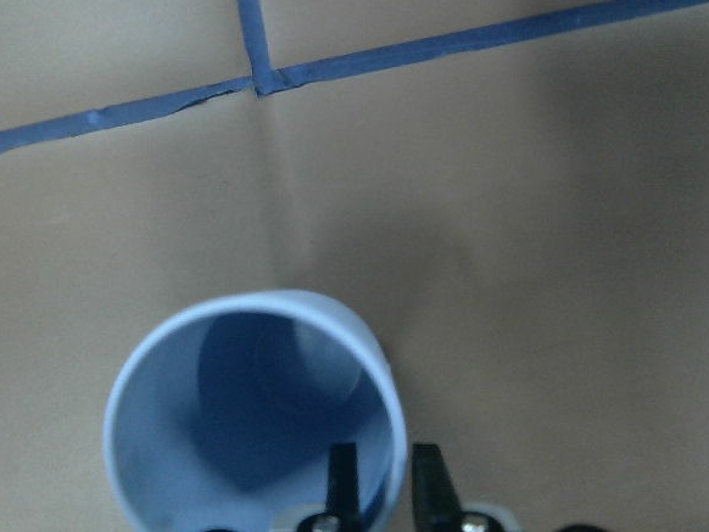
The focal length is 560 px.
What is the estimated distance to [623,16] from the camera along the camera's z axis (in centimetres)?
24.8

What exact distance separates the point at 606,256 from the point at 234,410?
16.9 cm

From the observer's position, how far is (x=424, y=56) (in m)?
0.249

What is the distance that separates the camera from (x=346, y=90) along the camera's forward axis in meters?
0.250

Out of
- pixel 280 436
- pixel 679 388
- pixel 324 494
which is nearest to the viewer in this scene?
pixel 324 494

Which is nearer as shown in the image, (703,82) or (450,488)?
(450,488)

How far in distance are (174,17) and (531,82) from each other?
16.1 cm

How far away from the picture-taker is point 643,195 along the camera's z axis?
0.809 feet

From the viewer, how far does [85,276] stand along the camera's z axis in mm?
250

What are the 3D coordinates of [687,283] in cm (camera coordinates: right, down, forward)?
(14.5, 0.7, 24.6)

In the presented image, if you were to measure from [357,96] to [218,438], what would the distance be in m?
0.155

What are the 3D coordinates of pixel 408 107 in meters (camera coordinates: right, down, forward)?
(0.024, -0.070, 0.249)

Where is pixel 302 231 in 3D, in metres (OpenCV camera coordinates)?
(-0.023, -0.015, 0.249)

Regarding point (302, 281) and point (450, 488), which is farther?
point (302, 281)

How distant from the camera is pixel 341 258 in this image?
248mm

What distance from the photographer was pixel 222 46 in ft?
0.824

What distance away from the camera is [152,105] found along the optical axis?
251 millimetres

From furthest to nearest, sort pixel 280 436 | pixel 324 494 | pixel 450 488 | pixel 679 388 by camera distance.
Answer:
pixel 679 388 > pixel 280 436 > pixel 324 494 > pixel 450 488

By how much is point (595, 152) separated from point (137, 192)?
203 millimetres

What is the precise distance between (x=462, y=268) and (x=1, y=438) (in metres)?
0.219

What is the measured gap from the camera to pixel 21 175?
25.2 centimetres

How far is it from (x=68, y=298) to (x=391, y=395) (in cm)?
17.1

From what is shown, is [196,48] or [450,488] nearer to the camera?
[450,488]
